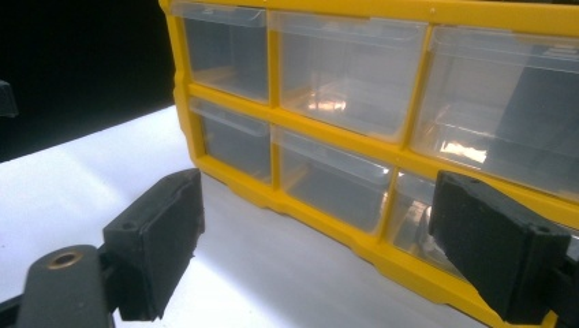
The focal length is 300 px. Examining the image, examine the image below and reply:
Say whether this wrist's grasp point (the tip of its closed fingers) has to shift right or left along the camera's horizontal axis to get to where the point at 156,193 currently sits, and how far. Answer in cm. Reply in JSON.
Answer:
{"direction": "left", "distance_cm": 4.5}

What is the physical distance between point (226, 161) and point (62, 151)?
26.5 cm

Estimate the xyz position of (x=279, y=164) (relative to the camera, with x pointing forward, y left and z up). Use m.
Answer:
(0.305, 0.010, -0.001)

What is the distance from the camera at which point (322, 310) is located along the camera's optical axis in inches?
9.28

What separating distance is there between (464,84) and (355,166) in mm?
93

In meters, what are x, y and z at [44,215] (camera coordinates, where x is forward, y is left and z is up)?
(0.322, 0.267, -0.056)

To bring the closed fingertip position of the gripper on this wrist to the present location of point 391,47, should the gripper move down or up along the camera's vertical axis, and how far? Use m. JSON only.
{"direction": "up", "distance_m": 0.080}

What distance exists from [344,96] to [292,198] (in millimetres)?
128

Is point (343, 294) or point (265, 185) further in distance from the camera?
point (265, 185)

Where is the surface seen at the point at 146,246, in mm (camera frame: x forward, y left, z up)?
(66, 32, -18)

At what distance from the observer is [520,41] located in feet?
0.473

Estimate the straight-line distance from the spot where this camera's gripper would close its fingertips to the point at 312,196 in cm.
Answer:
18.6

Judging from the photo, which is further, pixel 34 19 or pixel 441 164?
pixel 34 19

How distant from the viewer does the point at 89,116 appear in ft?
1.609

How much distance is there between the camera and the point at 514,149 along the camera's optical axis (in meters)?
0.173

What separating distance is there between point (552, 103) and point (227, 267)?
25.8cm

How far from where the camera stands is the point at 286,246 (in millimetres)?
290

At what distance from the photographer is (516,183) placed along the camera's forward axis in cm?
17.8

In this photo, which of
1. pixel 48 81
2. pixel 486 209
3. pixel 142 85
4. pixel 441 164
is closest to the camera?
pixel 486 209

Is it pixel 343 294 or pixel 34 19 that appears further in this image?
pixel 34 19

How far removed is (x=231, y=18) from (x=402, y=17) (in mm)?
141

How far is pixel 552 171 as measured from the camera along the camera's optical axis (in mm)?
165

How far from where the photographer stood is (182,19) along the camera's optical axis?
0.296 metres

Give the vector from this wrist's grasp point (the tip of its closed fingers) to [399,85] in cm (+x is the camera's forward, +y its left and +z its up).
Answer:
(8.7, -6.6, 6.0)

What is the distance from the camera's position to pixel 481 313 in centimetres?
21.8

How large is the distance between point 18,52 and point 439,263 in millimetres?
570

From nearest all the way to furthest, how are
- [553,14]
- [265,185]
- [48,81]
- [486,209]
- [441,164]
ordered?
[486,209] → [553,14] → [441,164] → [265,185] → [48,81]
